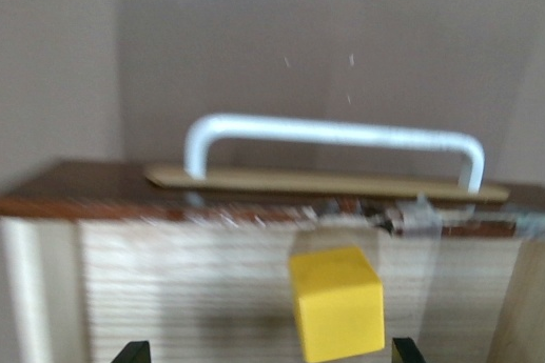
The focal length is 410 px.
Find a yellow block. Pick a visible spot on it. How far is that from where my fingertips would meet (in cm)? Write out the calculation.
Where the fingertips would meet: pixel (273, 346), depth: about 16.4 cm
Yellow block: pixel (337, 296), depth: about 22.0 cm
Forward = object depth - fingertip depth = 22.0 - 16.4 = 5.6 cm
Right of the fingertips: about 3.1 cm
Down from the fingertips: about -0.7 cm
Straight-line distance = sqrt(forward^2 + right^2 + down^2) = sqrt(5.6^2 + 3.1^2 + (-0.7)^2) = 6.4 cm
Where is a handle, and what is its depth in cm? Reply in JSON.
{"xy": [220, 125], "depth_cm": 20.5}
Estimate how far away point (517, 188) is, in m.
0.265
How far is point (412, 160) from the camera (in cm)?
38.8
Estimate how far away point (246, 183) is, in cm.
20.8
